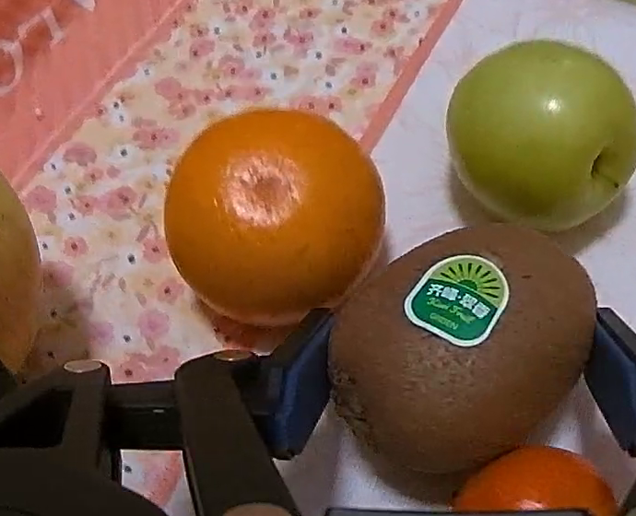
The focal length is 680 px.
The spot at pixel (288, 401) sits 11.0 centimeters from the camera.
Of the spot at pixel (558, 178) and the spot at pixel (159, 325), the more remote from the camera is the spot at pixel (159, 325).
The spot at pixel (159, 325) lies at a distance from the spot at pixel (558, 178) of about 12.2 centimeters.
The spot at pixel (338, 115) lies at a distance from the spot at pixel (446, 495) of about 13.5 centimeters.
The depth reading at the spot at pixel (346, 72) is 25.0 centimeters.
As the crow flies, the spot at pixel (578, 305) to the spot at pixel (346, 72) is 15.2 centimeters.
